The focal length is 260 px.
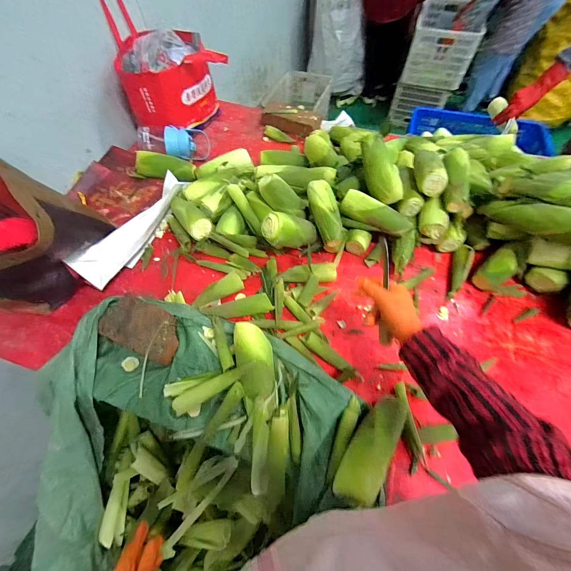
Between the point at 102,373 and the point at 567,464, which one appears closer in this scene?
the point at 567,464

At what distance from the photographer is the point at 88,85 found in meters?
0.791

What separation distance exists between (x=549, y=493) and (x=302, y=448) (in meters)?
0.367

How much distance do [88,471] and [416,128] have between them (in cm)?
185.2

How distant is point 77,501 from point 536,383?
106.3 centimetres

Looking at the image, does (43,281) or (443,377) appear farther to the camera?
(43,281)

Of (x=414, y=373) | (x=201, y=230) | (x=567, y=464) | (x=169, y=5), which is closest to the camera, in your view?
(x=567, y=464)

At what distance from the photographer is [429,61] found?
6.460 ft

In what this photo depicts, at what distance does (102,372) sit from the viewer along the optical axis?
1.953 feet

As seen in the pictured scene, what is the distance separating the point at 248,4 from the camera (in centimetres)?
156.3

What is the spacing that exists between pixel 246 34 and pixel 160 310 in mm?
1879

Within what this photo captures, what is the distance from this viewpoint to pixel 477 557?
21.0 cm

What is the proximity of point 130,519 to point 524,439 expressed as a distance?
914mm

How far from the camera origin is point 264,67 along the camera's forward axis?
1911mm

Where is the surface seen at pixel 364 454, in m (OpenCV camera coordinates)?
(0.137, 0.294, 0.461)

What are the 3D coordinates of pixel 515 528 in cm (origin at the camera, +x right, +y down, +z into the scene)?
(18.0, 18.9, 20.6)

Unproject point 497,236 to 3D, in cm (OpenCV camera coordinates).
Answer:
(55.4, -12.9, 69.1)

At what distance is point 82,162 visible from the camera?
0.836m

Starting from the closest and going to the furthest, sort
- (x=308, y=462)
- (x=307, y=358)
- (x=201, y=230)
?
(x=308, y=462) → (x=307, y=358) → (x=201, y=230)

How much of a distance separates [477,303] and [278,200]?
1.913ft

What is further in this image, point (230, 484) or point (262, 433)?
point (230, 484)

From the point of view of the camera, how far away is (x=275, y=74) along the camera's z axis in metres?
2.065

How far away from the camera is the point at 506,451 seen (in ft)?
0.926
